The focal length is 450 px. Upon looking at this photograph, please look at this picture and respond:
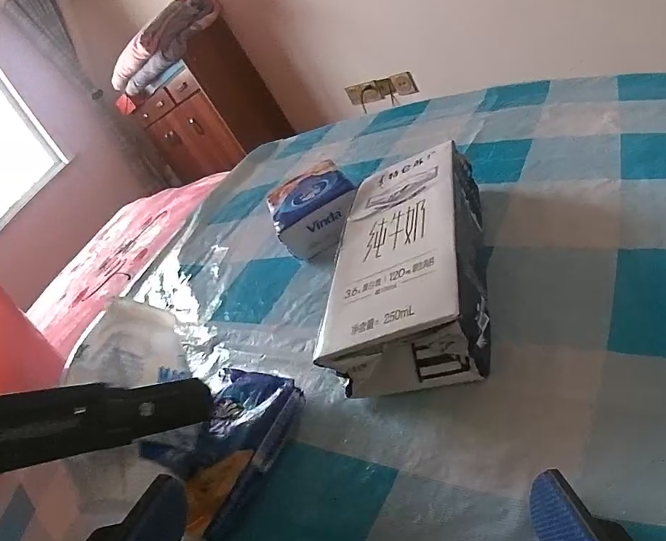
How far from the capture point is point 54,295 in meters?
1.36

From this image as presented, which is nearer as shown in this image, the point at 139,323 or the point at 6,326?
the point at 139,323

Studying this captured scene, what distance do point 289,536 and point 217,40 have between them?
2.17 meters

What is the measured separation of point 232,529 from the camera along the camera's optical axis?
0.14 m

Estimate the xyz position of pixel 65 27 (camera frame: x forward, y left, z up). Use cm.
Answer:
(217.4, 169.5, 164.0)

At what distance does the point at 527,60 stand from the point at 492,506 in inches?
56.69

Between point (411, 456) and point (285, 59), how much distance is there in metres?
2.02

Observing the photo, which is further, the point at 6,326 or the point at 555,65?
the point at 555,65

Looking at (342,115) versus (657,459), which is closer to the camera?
(657,459)

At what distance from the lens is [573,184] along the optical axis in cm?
20.2

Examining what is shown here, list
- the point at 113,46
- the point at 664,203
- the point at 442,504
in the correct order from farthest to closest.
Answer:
1. the point at 113,46
2. the point at 664,203
3. the point at 442,504

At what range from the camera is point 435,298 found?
13.4 centimetres

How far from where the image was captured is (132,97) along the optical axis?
7.222 ft

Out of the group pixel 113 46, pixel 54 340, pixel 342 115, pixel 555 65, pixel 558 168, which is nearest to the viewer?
pixel 558 168

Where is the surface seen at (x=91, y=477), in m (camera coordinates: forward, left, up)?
(0.138, 0.093, -0.072)

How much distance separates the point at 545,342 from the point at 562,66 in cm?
134.9

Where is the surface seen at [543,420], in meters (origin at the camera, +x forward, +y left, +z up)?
(0.120, -0.064, -0.044)

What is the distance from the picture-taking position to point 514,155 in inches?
9.77

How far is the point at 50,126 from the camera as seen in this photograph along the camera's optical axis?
2337 mm

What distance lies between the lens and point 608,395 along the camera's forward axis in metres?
0.12

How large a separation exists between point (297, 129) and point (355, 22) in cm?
75.1

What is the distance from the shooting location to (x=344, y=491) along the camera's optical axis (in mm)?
135

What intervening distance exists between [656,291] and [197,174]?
2.62 metres
